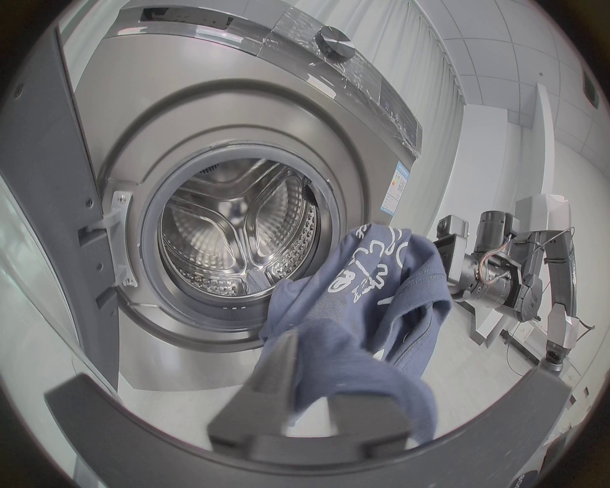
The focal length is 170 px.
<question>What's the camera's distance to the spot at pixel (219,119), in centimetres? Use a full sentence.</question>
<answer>From where the picture was taken, the spot at pixel (219,119) is about 14.1 centimeters away.</answer>
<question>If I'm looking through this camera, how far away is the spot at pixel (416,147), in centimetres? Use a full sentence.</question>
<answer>In camera coordinates, the spot at pixel (416,147) has a depth of 28.3 centimeters.</answer>
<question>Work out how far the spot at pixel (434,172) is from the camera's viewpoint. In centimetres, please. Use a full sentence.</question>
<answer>Measured from the camera, the spot at pixel (434,172) is 144.1 centimeters away.</answer>
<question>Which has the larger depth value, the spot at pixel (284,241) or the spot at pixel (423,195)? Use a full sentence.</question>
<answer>Of the pair the spot at pixel (284,241) and the spot at pixel (423,195), the one farther out is the spot at pixel (423,195).</answer>
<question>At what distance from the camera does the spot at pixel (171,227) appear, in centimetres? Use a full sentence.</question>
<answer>The range from the camera to the spot at pixel (171,227) is 39.0 centimeters.</answer>
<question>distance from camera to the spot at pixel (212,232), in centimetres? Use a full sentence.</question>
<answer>The camera is separated from the spot at pixel (212,232) by 46.1 centimeters.</answer>
